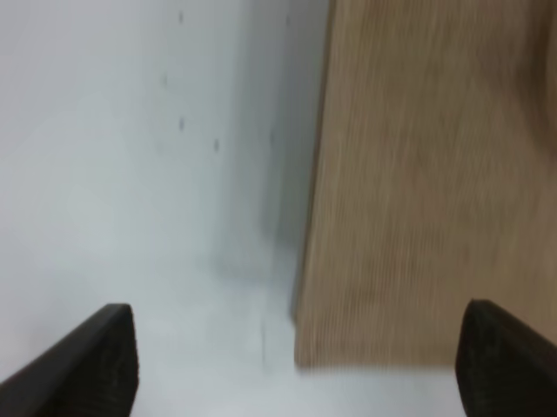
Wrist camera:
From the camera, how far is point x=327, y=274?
0.305 meters
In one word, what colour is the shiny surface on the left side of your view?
White
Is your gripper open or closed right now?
It is open
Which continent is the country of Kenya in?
Kenya is in Africa.
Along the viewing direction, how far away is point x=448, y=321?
0.323 meters
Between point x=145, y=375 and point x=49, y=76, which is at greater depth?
point x=145, y=375
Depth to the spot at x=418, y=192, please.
0.308 meters
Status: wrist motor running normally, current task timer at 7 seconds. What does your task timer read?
The task timer reads 7 seconds.
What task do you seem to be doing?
Unclear, perhaps handling something brown
